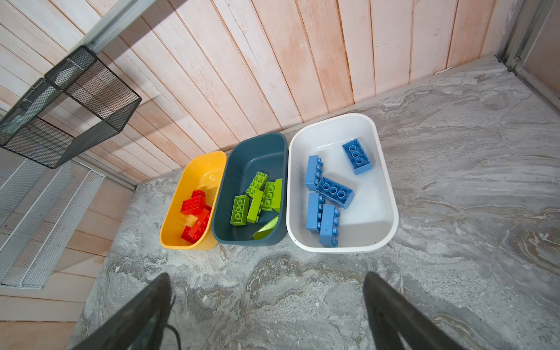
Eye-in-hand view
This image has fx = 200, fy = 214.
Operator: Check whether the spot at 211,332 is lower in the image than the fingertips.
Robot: Yes.
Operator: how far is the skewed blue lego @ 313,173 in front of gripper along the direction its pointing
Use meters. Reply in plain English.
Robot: Looking down the gripper's axis, the fingertips are behind the skewed blue lego @ 313,173 by 0.298 m.
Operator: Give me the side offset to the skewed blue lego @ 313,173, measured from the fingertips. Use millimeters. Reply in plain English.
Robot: Laterally, the skewed blue lego @ 313,173 lies away from the gripper tips by 90 mm right.
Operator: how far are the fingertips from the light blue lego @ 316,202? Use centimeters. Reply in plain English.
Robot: The light blue lego @ 316,202 lies roughly 28.7 cm from the fingertips.
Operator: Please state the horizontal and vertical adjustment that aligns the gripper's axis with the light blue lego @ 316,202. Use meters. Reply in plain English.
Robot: The alignment correction needed for the light blue lego @ 316,202 in the tool frame is 0.086 m right and 0.123 m down.
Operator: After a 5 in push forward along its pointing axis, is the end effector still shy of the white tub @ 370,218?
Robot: Yes.
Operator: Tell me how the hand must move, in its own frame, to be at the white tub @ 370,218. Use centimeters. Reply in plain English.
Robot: Using the gripper's own axes, the move from the fingertips to the white tub @ 370,218 is 17.7 cm right, 13.2 cm down and 21.3 cm forward.
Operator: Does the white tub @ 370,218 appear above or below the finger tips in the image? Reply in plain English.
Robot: The white tub @ 370,218 appears above the finger tips in the image.
